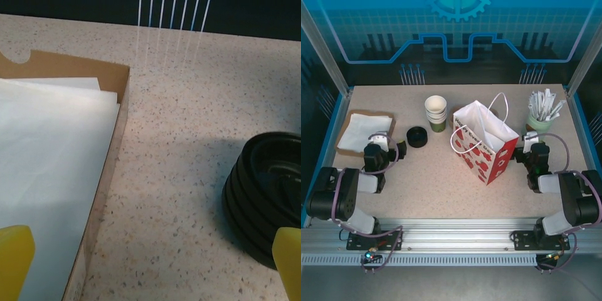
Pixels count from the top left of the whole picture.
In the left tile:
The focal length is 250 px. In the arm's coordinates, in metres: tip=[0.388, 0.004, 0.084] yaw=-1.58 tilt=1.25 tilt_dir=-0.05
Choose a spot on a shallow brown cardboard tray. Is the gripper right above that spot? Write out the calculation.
Shallow brown cardboard tray: pixel (43, 63)
Where the gripper would land: (138, 292)
Offset right in the image ≈ -0.097 m
Offset up in the image ≈ 0.164 m
Image right, in the arm's axes = (cos(yaw), sin(yaw)) = (cos(-1.58), sin(-1.58)) = (-0.009, -1.000)
Image up, in the arm's axes = (-sin(yaw), cos(yaw)) = (1.000, -0.009)
Move = offset right * image right + offset up * image up = -0.097 * (-0.009, -1.000) + 0.164 * (1.000, -0.009) = (0.165, 0.096) m
New position = tip + move = (0.388, 0.004) + (0.165, 0.096) = (0.553, 0.100) m
Length of the move = sqrt(0.165^2 + 0.096^2) = 0.191 m
Lined up (within 0.02 m)? 0.191 >= 0.02, so no
